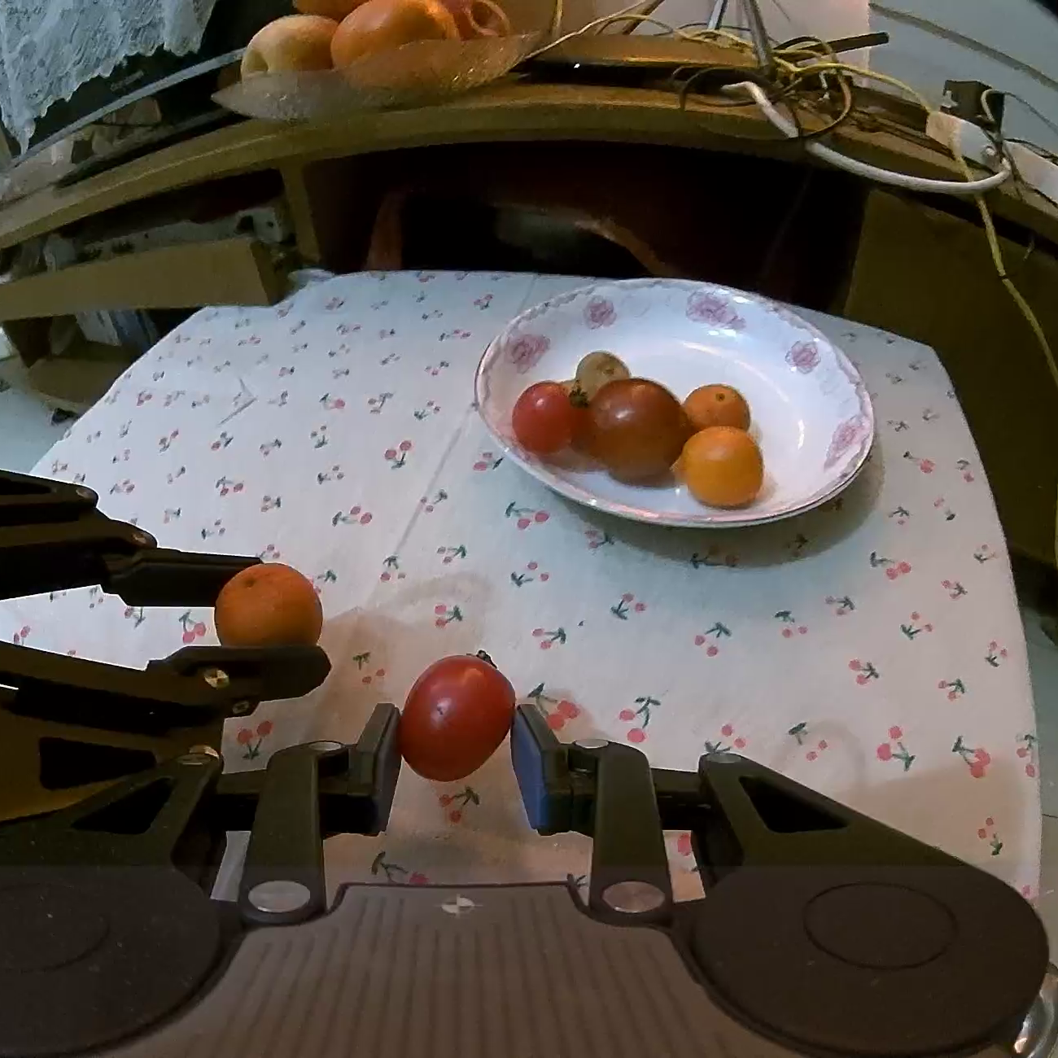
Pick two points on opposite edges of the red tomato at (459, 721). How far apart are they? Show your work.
Actual size ≈ 2.5 cm
Edges: (416, 678), (492, 754)
Apparent size = √((492 − 416)² + (754 − 678)²) = 107 px
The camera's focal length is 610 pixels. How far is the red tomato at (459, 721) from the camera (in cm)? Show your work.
Depth = focal length × actual size ÷ apparent size = 610 × 2.5 ÷ 107 = 14.3 cm
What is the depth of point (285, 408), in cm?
33.2
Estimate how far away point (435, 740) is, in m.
0.133
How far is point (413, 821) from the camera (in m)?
0.181
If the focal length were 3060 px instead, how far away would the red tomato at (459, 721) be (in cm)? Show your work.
Depth = focal length × actual size ÷ apparent size = 3060 × 2.5 ÷ 107 = 71.5 cm
